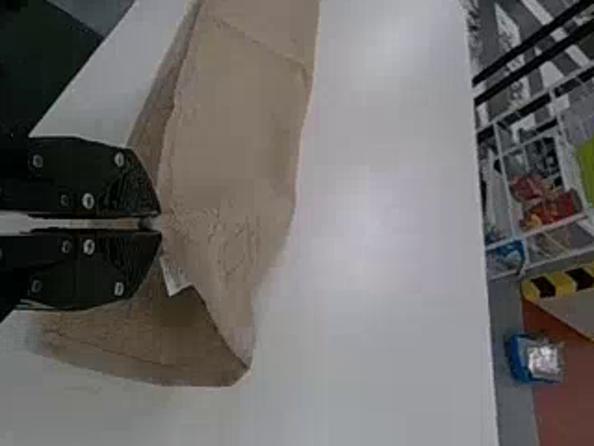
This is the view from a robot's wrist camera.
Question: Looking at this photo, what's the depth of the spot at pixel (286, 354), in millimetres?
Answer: Close to 379 millimetres.

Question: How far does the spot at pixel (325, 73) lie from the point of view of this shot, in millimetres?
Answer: Somewhere near 580 millimetres.

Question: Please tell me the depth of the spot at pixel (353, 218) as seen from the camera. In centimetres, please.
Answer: Maybe 50.0 centimetres.

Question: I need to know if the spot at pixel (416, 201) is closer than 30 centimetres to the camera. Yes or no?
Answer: no

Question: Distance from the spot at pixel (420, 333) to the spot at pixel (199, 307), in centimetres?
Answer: ~28.9 centimetres

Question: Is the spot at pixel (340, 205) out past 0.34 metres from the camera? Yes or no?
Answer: yes

